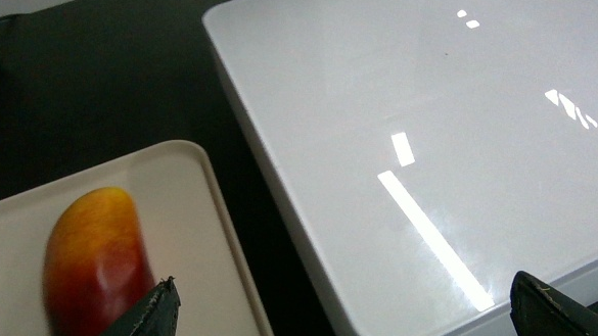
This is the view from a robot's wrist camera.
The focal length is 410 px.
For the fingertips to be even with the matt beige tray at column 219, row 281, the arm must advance 5 inches.
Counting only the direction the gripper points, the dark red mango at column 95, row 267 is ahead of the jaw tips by 4 inches.
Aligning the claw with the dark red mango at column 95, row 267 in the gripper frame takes 5 inches to the left and 3 inches down.
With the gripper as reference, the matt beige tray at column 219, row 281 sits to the left.
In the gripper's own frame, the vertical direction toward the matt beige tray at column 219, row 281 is down.
